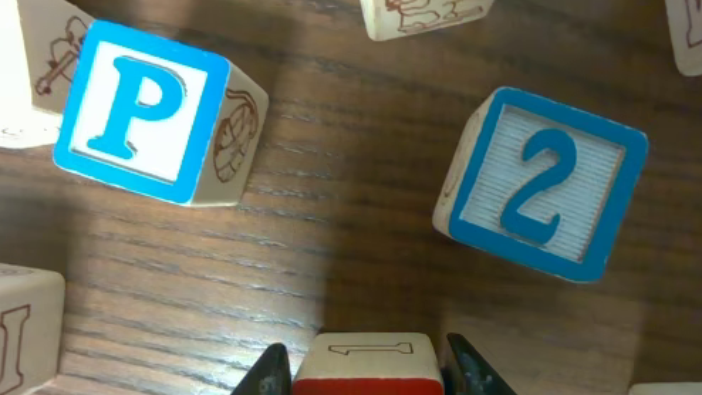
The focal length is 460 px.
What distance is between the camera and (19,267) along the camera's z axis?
0.12 metres

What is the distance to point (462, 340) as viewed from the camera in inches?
3.55

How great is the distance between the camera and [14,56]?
0.09 meters

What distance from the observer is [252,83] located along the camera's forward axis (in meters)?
0.10

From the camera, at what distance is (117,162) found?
9.0 centimetres

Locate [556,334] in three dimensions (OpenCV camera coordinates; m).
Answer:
(0.051, 0.034, 0.112)

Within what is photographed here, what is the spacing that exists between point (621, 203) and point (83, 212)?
126 mm

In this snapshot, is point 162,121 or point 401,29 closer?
point 162,121

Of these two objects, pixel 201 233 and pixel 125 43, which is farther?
pixel 201 233

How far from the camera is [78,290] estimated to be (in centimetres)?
12.2

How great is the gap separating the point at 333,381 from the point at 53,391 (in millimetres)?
88

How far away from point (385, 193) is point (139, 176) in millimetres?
56

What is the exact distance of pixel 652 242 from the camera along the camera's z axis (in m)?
0.11

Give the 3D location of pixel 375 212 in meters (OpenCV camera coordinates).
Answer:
(0.006, 0.004, 0.116)

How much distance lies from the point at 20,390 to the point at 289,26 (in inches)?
4.35

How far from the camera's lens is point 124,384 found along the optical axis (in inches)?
4.74

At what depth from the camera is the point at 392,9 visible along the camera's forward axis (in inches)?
3.87

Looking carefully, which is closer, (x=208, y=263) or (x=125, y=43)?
(x=125, y=43)

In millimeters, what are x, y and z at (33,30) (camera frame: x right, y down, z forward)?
(-65, -34, 95)

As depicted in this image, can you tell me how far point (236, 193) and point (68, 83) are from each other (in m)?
0.04

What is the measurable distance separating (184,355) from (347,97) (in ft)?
0.26
